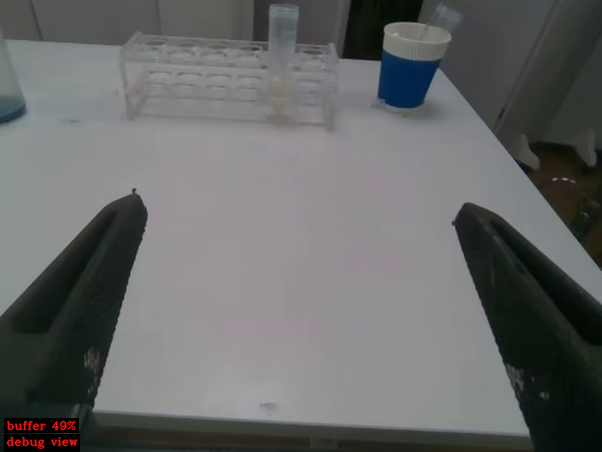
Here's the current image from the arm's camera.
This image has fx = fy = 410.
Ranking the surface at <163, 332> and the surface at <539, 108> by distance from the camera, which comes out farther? The surface at <539, 108>
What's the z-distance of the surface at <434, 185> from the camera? Approximately 0.413 metres
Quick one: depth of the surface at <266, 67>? Approximately 0.472 metres
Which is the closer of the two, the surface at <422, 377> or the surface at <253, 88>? The surface at <422, 377>
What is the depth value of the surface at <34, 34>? Approximately 1.252 metres
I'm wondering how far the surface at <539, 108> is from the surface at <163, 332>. Approximately 1.920 metres
